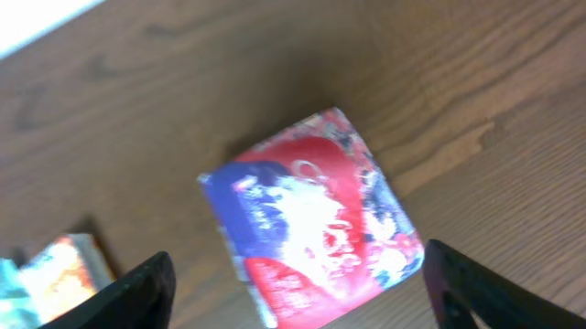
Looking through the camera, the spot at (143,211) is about 10.7 in away.
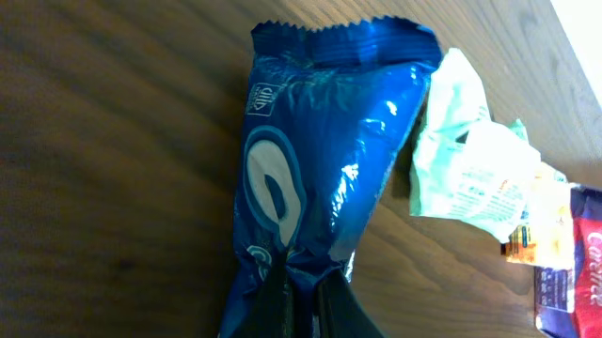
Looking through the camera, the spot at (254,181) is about 3.3 in away.
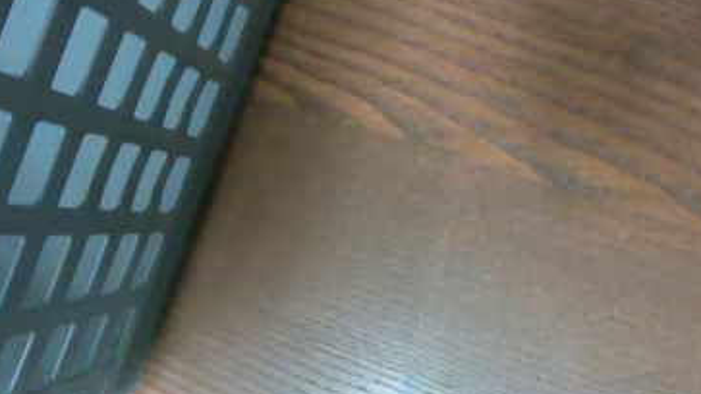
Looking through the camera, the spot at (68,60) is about 8.9 in away.
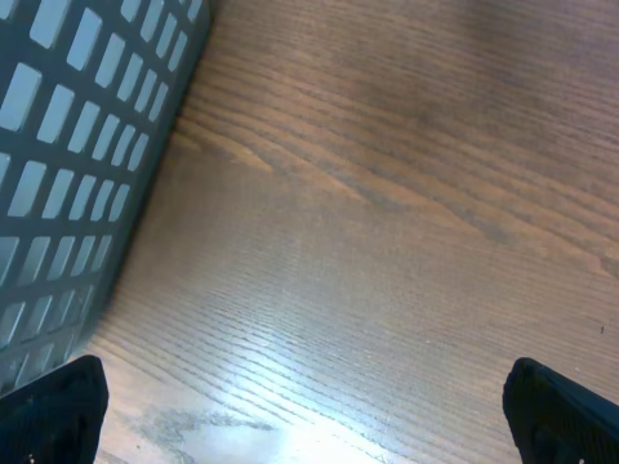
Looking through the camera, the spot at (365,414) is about 12.0 in away.
